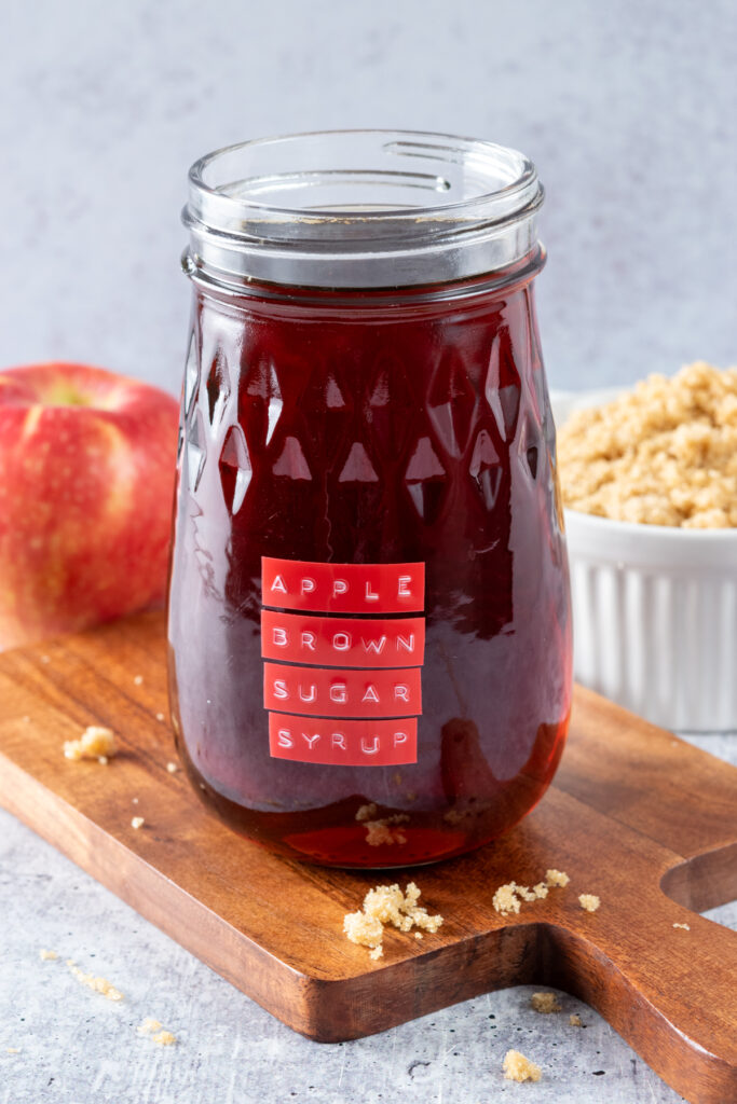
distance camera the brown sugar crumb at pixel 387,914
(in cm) Somewhere near 44.3 cm.
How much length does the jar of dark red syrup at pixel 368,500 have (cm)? Roughly 14.2 cm at its longest.
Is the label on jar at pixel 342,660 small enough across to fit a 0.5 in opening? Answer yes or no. No.
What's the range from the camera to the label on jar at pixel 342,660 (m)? I'd say 0.431 m.
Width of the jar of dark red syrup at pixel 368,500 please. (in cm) My estimate is 7.3 cm.
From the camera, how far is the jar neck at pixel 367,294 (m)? Looks like 0.412 m.
